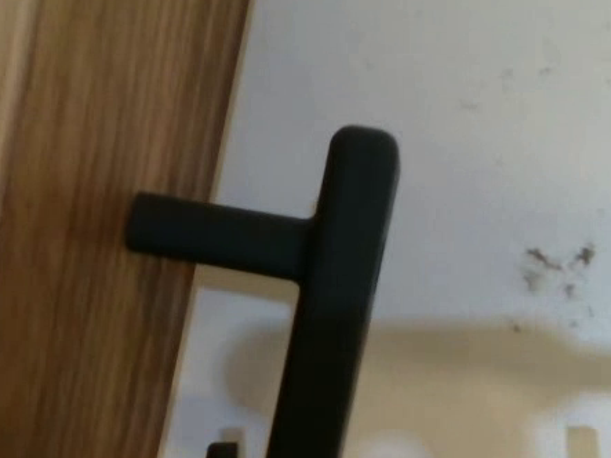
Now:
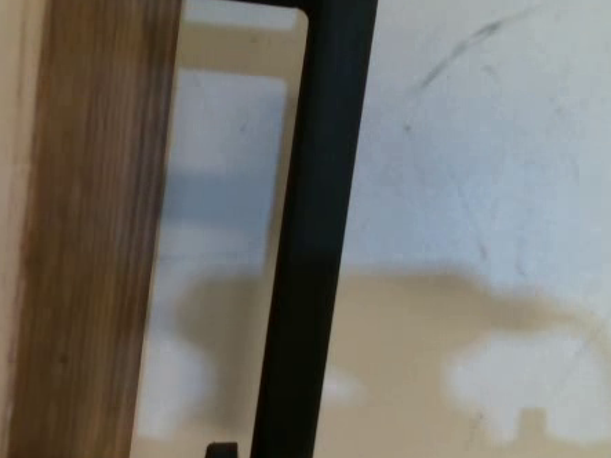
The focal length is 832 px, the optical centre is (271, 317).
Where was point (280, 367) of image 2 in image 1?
moved
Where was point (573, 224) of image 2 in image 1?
out of view
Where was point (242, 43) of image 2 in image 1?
out of view
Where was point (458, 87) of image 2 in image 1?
out of view
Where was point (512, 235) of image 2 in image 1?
out of view
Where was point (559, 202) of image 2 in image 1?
out of view
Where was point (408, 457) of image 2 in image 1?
out of view
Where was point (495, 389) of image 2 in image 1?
out of view
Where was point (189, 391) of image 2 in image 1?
out of view
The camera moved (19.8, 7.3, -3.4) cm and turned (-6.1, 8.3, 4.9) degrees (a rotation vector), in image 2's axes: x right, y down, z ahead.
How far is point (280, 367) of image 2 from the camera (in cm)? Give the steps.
In image 1: it moved, so can't triangulate
Depth: about 15.9 cm
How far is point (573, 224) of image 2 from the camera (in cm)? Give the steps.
In image 1: out of view, so can't triangulate
Depth: about 25.3 cm
